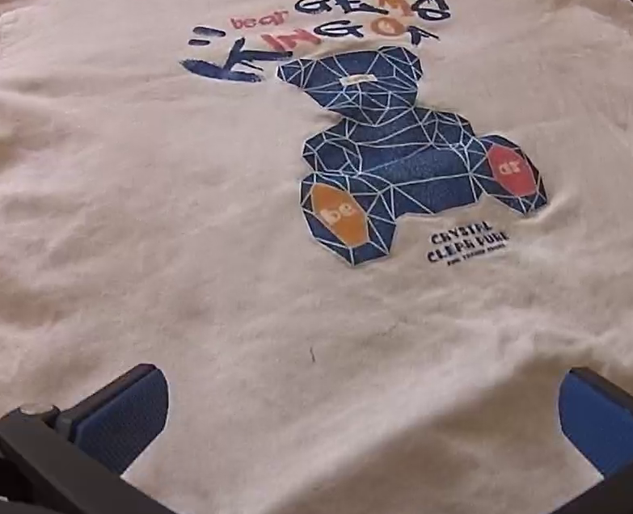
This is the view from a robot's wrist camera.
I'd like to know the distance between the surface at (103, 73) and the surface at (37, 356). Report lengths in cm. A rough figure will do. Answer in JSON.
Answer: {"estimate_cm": 15}
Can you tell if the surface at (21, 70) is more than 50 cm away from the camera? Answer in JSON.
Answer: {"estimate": false}
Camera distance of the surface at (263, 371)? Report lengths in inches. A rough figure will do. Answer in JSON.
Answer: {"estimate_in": 7}
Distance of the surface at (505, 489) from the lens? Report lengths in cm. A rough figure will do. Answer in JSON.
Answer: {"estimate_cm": 17}
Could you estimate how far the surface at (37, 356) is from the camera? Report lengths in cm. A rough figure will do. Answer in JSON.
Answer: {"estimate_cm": 18}
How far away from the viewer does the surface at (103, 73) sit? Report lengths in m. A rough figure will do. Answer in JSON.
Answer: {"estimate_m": 0.27}
